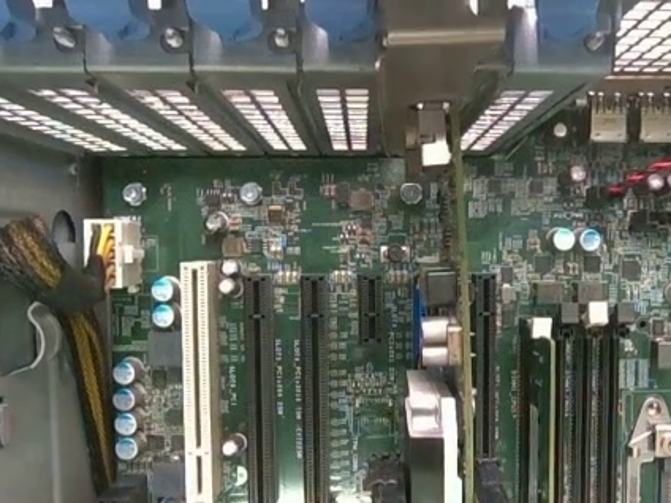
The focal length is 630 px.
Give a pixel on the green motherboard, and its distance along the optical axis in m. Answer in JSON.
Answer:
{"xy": [323, 209], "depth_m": 0.231}

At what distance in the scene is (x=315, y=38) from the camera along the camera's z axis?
4.77 inches

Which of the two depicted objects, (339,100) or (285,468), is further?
(285,468)

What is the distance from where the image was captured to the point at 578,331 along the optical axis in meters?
0.217

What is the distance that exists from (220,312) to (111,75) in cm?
11.8

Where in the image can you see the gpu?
(435, 369)

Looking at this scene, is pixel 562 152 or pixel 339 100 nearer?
pixel 339 100

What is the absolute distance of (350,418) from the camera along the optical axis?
0.230 m

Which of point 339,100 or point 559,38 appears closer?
point 559,38

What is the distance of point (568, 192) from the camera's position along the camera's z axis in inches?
8.87

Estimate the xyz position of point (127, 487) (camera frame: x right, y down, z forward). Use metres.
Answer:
(-0.072, 0.082, 0.220)

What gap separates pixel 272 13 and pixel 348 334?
134 mm

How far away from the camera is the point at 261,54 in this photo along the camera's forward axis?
0.123 metres

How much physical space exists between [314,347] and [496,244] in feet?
0.252

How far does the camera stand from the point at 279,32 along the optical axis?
0.393 ft

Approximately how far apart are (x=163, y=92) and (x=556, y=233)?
14.3 centimetres

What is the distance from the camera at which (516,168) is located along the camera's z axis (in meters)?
0.227

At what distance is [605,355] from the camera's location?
22.0 centimetres

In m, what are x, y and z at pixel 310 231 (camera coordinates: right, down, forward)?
(-0.008, -0.007, 0.231)
